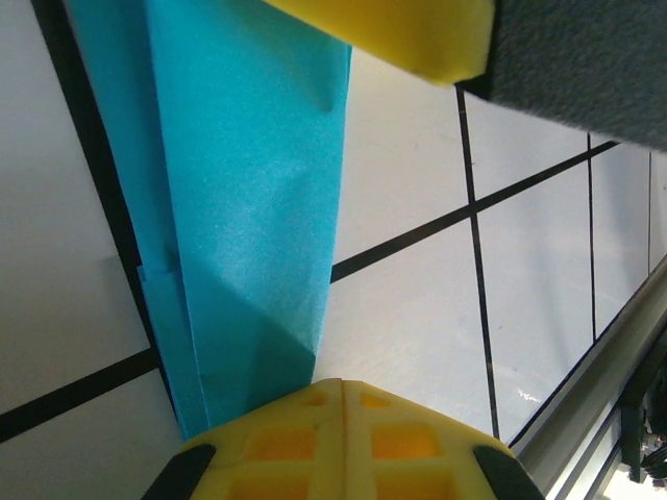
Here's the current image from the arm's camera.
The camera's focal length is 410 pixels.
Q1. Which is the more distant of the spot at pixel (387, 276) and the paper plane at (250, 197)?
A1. The spot at pixel (387, 276) is further.

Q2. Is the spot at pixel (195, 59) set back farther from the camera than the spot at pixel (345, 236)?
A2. no

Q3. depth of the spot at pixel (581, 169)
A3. The spot at pixel (581, 169) sits about 18.7 cm away.

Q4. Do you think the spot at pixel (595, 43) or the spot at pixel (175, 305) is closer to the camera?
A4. It looks like the spot at pixel (595, 43) is nearer.

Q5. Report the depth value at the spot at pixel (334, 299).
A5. 9.8 cm from the camera.

